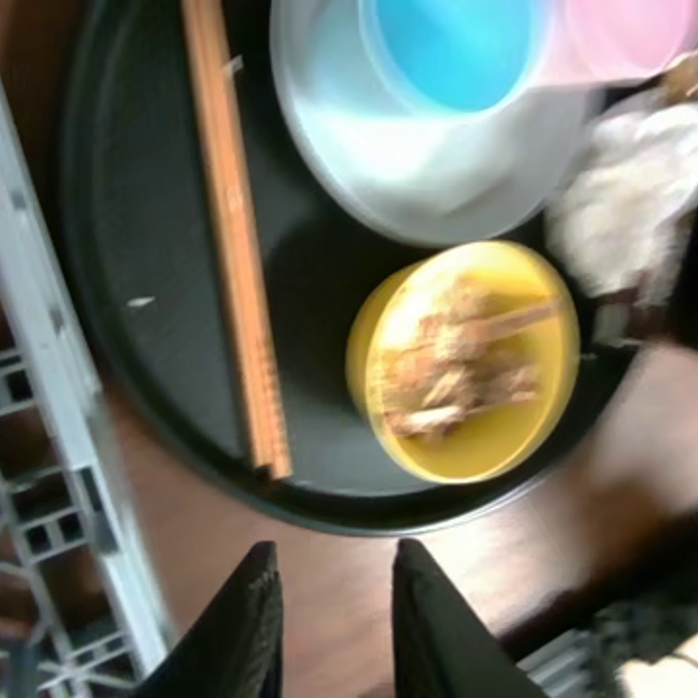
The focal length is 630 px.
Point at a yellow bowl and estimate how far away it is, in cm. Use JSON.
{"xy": [499, 437], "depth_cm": 34.7}
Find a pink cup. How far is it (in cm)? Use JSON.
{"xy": [619, 39], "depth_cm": 27.3}
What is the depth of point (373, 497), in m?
0.354
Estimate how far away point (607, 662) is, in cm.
43.7
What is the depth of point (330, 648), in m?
0.366
